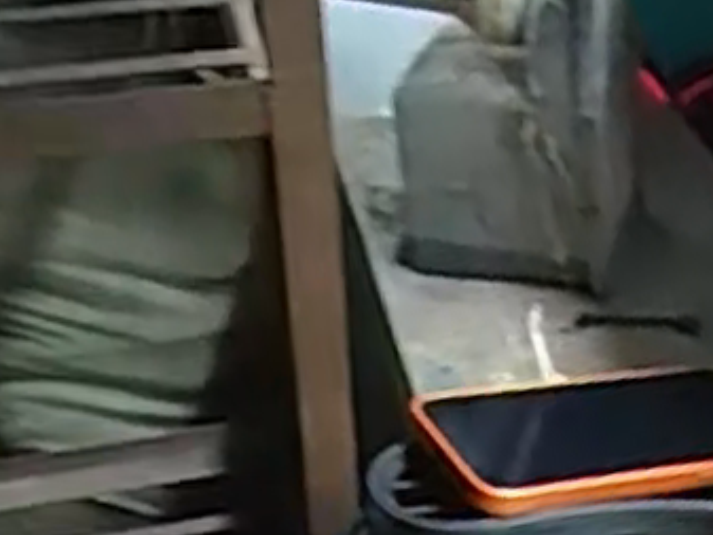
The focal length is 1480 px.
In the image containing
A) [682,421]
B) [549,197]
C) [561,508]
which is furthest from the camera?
[549,197]

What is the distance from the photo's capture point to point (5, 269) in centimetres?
120.3

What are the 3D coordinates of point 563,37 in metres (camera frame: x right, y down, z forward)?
(0.104, -0.116, 0.741)

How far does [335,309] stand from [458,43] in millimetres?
226

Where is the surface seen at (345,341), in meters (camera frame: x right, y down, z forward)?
(-0.004, 0.034, 0.675)

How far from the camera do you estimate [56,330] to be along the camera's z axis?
3.951 ft

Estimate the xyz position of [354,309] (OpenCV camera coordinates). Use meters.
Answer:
(-0.001, 0.019, 0.676)

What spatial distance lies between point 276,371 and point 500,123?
462mm

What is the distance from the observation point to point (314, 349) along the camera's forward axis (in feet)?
2.177

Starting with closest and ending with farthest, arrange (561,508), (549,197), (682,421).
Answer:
(561,508) → (682,421) → (549,197)

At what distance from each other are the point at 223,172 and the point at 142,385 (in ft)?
0.750

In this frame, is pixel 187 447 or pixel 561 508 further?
pixel 187 447

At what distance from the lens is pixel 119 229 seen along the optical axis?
1161 millimetres

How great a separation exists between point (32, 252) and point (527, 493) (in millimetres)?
721

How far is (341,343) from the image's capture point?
668mm

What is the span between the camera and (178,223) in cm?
113.5

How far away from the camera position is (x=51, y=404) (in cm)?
124.3

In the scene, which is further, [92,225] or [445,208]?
[92,225]

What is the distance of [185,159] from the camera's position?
1.065m

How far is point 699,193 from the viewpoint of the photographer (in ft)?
3.060

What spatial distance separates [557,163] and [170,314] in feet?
1.595

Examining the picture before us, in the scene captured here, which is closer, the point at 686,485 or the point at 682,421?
the point at 686,485

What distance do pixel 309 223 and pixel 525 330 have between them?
7.64 inches
